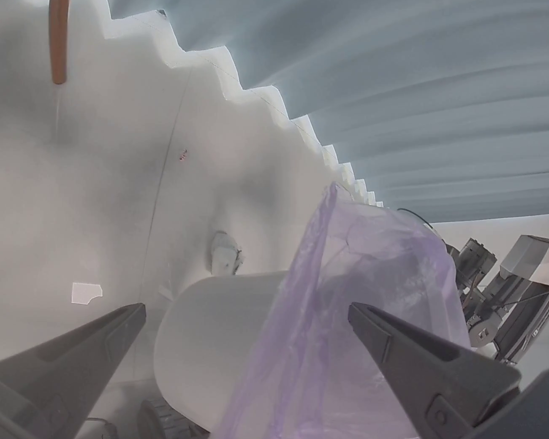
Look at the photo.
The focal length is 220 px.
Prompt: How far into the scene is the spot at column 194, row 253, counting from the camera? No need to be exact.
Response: ~47 centimetres.

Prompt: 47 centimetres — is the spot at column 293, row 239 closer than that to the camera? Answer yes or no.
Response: No.

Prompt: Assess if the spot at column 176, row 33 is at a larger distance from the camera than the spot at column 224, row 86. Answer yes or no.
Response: No.

